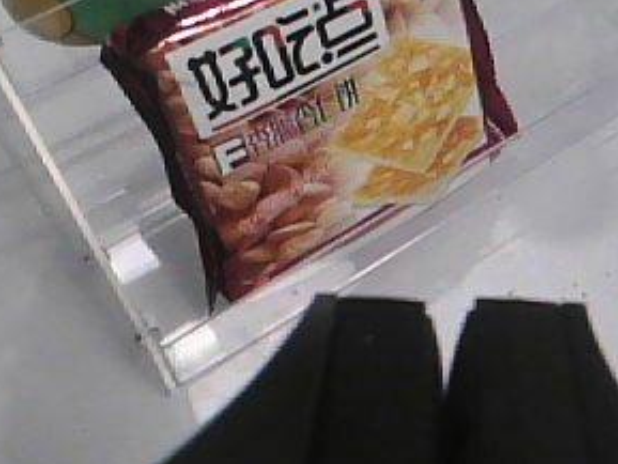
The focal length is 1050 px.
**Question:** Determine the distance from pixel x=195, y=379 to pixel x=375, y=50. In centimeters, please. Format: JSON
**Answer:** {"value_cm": 14.4}

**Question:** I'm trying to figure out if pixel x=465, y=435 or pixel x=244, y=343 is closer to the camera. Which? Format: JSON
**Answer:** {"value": "pixel x=465, y=435"}

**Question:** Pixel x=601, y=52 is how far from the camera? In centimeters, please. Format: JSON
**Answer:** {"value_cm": 49.8}

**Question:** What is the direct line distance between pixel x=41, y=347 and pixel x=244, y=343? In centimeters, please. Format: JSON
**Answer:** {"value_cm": 7.9}

